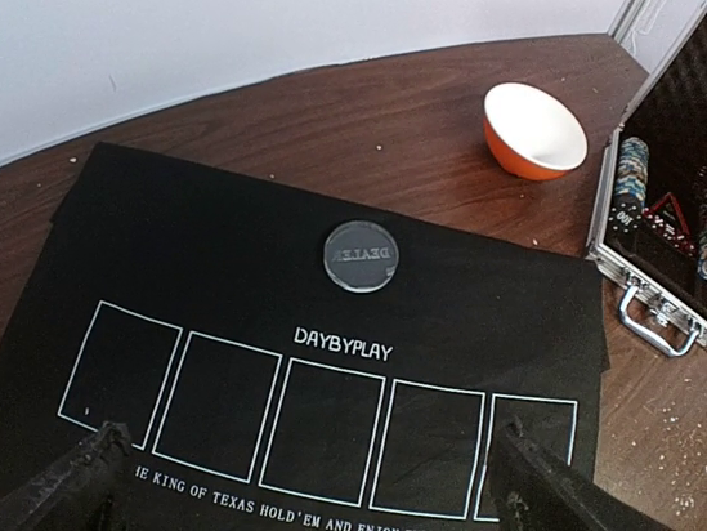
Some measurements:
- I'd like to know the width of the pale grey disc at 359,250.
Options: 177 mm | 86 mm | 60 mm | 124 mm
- 60 mm
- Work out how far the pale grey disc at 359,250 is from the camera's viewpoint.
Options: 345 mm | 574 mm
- 345 mm
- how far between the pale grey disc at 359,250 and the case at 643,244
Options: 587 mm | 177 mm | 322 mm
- 322 mm
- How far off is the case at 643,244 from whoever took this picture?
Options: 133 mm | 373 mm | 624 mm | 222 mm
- 373 mm
